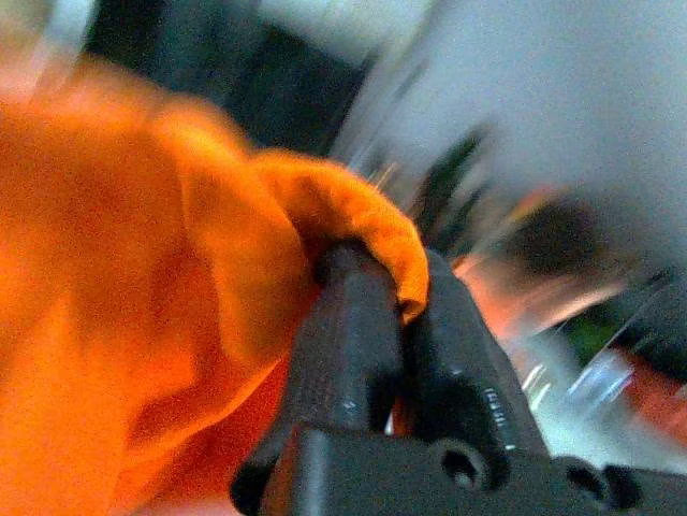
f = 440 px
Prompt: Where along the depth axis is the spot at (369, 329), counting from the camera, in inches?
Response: 2.4 in

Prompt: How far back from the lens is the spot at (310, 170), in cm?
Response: 8.1 cm

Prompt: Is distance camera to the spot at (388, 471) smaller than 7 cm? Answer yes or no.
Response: yes

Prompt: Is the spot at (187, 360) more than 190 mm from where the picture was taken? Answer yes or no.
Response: no

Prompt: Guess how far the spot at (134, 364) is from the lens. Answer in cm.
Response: 10.3 cm

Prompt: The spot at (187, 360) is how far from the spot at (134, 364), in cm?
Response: 1.2 cm

